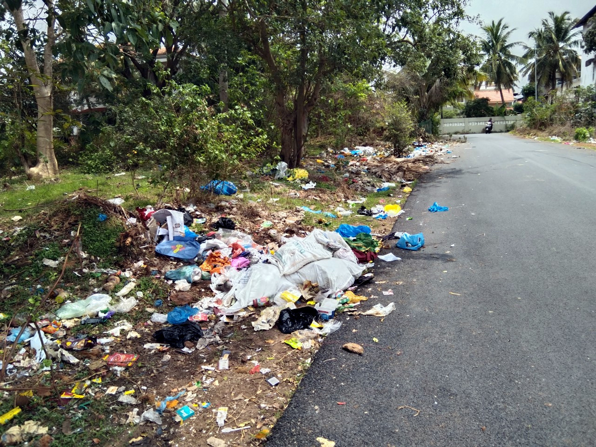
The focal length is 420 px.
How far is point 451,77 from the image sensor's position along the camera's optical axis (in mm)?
13875

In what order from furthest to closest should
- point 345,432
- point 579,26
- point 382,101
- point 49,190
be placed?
point 579,26, point 382,101, point 49,190, point 345,432

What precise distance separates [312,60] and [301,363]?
29.5 feet

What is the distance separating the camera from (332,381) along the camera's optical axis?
3.05 m

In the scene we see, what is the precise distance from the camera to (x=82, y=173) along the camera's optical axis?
11.2 metres

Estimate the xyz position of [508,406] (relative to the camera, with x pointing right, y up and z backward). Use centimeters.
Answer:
(131, -114, -262)

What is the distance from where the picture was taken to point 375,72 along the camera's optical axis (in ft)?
36.7

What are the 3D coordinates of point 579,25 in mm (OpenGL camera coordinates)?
(25099, 17696, -37562)

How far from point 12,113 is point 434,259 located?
737 centimetres

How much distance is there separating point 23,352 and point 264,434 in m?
2.31

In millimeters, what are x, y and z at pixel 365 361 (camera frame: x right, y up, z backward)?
(527, -1073, -3270)

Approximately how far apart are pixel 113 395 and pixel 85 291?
197cm

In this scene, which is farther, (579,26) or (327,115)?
(579,26)

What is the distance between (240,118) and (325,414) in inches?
245

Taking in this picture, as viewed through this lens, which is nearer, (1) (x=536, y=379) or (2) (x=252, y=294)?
(1) (x=536, y=379)

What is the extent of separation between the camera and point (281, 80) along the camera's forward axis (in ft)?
38.2

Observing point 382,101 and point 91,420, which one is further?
point 382,101

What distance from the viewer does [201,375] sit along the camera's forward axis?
3.32 m

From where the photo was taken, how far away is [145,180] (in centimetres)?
974

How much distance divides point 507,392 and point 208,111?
6.29m

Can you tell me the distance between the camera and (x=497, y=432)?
2408mm

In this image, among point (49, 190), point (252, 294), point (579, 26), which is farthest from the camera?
point (579, 26)

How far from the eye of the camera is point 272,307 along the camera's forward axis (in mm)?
4332
